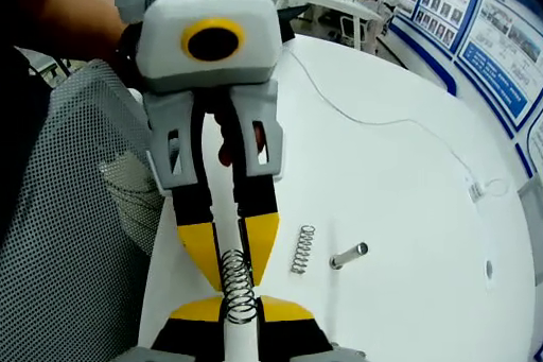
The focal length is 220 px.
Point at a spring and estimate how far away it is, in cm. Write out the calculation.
Location: (237, 275)
Edges: (223, 288), (253, 284)
Size in the image = √((253 − 223)² + (288 − 284)²) = 30 px
Physical size ≈ 1.7 cm
Distance = focal length × physical size ÷ size in the image = 220 × 1.7 ÷ 30 = 12.5 cm
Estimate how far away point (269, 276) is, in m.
0.21
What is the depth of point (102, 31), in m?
0.15
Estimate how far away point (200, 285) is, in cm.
20.6
